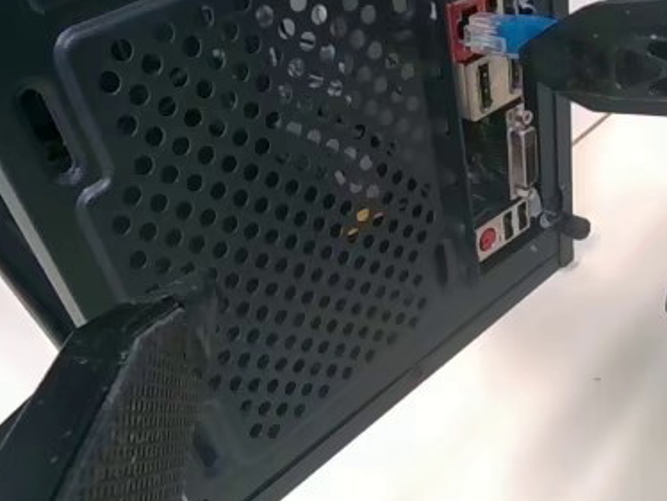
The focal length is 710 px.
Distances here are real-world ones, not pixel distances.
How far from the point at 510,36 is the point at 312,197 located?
0.08m

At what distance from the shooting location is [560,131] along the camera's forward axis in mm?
269

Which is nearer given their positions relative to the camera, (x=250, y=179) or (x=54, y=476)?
(x=54, y=476)

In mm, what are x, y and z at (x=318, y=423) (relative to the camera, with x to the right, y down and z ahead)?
(-5, 60, 242)

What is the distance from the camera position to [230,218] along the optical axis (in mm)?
191

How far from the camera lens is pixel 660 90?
0.16 metres

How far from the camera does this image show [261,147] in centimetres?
18.9

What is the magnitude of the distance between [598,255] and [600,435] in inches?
3.99

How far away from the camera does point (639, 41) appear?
160mm

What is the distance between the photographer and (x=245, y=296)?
0.20 metres

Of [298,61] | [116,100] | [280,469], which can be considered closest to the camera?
[116,100]

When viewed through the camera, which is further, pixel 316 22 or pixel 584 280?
pixel 584 280

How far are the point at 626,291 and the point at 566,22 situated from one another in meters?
0.15

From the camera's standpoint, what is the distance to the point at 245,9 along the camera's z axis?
0.17 meters

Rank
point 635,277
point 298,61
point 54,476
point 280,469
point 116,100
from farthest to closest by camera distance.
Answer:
point 635,277
point 280,469
point 298,61
point 116,100
point 54,476

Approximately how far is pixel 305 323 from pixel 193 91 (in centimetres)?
8.4

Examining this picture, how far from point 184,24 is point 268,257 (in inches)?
2.73

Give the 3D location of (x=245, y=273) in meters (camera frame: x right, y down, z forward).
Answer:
(-0.024, 0.007, 0.199)

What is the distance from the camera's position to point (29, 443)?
64 mm

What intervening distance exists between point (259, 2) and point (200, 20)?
0.02 metres

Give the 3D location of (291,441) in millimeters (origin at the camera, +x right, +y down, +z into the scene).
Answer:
(-14, 64, 236)

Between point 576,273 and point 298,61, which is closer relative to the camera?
point 298,61

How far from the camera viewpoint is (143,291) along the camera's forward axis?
18.1 cm
